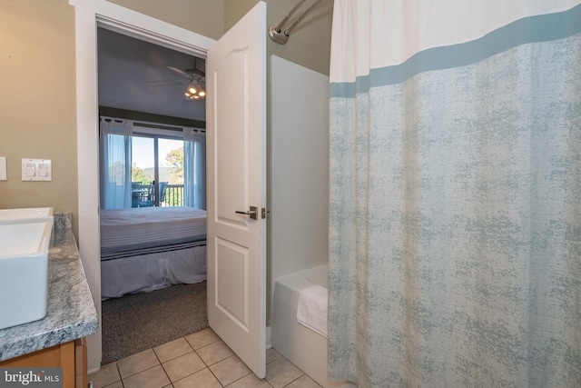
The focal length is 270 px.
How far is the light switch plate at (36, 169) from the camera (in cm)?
136.5
